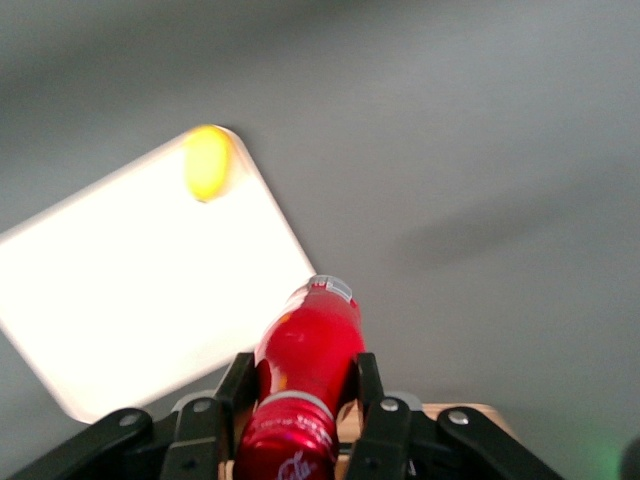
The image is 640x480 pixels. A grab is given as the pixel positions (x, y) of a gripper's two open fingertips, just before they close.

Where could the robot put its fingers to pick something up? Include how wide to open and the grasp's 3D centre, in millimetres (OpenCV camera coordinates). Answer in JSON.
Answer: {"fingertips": [[181, 161], [241, 168]], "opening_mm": 68, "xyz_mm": [-128, -86, 436]}

